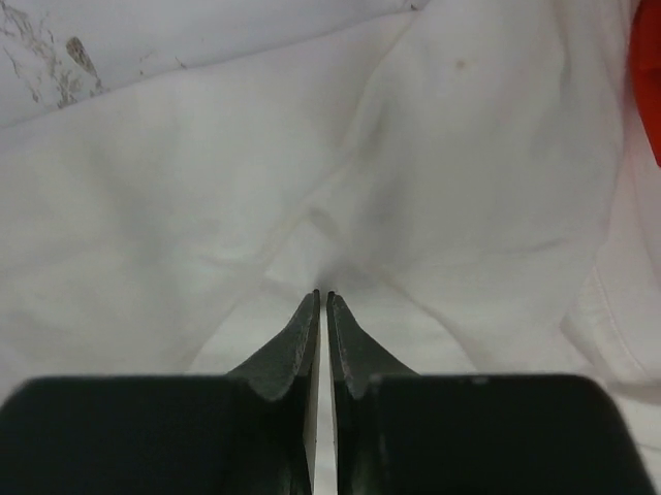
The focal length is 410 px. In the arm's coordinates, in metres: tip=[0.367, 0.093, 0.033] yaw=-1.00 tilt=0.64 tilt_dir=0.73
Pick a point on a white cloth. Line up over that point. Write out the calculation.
White cloth: at (416, 164)
Going straight down, the gripper lands at: (327, 292)
Gap right in the picture ≈ 0.031 m
Gap up in the picture ≈ 0.050 m
Picture right, in the arm's axes = (cos(yaw), sin(yaw)) = (cos(-1.00), sin(-1.00)) = (0.540, -0.841)
Picture up, in the arm's axes = (-sin(yaw), cos(yaw)) = (0.841, 0.540)
Move = gap right × picture right + gap up × picture up = 0.031 × (0.540, -0.841) + 0.050 × (0.841, 0.540) = (0.059, 0.001) m
Goal = tip + move = (0.367, 0.093) + (0.059, 0.001) = (0.426, 0.094) m
Distance to move = √(0.059² + 0.001²) = 0.059 m
Lined up before the move (within 0.02 m)? 0.059 ≥ 0.02, so no
